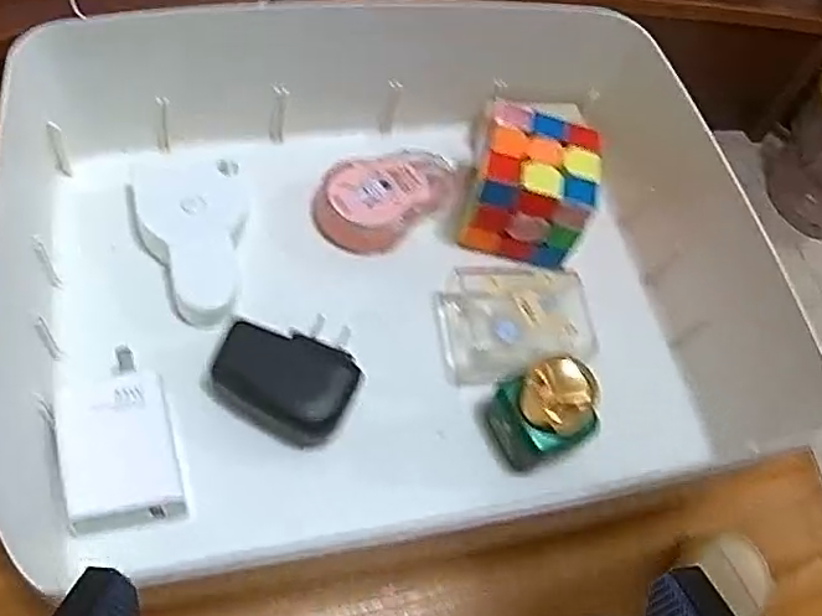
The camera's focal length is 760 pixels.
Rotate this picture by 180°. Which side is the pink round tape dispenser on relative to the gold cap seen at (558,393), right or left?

right

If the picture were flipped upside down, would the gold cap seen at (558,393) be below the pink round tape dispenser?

no

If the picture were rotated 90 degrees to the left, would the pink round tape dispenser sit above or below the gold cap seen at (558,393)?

below

